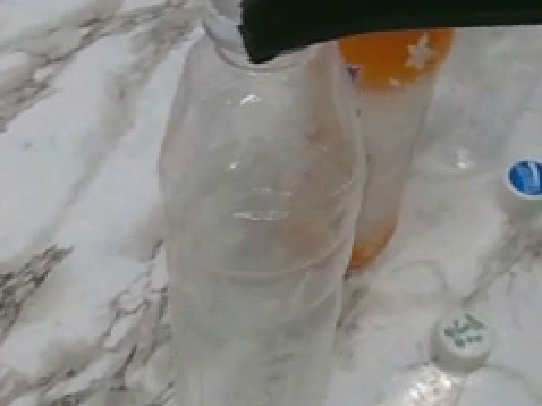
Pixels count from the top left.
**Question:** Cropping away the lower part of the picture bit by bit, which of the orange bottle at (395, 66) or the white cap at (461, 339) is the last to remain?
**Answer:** the orange bottle

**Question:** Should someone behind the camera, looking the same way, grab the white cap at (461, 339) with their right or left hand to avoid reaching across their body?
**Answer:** right

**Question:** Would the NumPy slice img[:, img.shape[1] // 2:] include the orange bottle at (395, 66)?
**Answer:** yes

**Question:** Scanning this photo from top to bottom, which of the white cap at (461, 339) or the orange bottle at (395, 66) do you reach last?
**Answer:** the white cap

